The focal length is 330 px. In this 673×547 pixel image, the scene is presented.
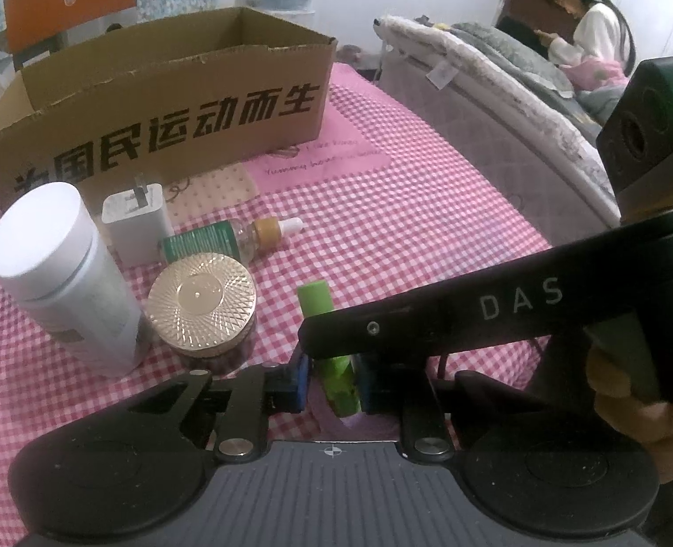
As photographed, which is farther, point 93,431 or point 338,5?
point 338,5

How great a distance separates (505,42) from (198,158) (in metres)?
0.81

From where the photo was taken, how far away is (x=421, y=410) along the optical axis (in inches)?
2.99

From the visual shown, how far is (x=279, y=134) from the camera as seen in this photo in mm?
275

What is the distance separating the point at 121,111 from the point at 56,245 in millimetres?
139

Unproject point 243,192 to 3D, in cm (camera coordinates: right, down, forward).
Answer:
(-7.3, -6.3, 24.7)

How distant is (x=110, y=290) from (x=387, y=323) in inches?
4.57

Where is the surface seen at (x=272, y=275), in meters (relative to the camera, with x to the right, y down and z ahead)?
(-0.041, 0.002, 0.208)

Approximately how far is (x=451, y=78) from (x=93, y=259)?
2.134 feet

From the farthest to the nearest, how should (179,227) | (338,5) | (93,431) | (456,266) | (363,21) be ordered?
(363,21)
(338,5)
(456,266)
(179,227)
(93,431)

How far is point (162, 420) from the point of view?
0.211ft

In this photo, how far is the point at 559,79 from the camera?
2.270ft

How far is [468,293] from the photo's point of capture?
0.07 metres

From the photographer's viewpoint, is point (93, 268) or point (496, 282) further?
point (93, 268)

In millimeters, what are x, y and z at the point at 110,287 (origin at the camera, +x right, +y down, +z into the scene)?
(-98, 6, 120)

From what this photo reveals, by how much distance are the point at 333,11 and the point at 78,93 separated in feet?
6.42

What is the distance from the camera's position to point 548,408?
6.7 cm

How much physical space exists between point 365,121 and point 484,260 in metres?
0.20

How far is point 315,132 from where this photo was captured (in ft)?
0.98

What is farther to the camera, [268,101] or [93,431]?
[268,101]

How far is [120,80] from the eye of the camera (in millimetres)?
149

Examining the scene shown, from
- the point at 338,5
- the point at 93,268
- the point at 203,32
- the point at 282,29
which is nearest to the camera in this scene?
the point at 93,268

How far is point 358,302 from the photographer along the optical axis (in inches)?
8.10
